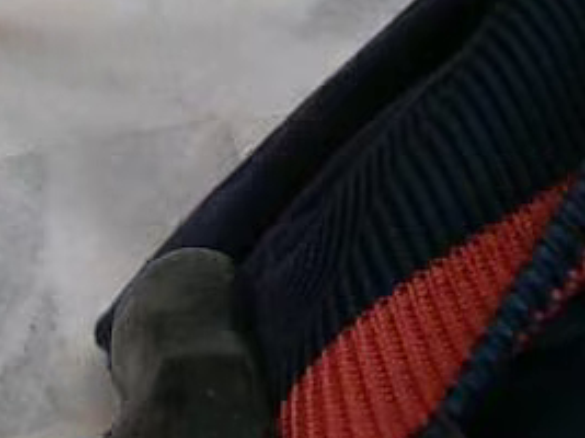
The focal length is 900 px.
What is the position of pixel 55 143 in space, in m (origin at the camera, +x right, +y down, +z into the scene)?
(-0.212, -0.068, 0.785)

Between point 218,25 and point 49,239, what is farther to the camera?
point 218,25

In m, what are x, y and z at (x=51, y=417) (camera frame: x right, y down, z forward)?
(-0.193, 0.160, 0.692)

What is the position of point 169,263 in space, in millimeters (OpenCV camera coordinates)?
(-12, 5, 88)

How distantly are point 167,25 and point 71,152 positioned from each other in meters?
0.170

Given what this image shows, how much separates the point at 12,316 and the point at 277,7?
0.415 meters

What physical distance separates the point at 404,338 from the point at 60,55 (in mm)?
807

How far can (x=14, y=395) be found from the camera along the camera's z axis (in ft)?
2.275

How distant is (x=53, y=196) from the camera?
0.765m

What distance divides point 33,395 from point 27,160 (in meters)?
0.210

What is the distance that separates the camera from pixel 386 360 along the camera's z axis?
6.1cm

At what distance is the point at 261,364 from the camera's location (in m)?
0.067

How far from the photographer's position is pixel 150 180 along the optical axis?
2.618 ft

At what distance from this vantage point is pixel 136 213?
0.782 metres

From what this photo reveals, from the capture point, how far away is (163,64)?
2.785 feet

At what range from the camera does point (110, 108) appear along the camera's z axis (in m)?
0.815

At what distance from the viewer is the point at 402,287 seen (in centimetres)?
6.3
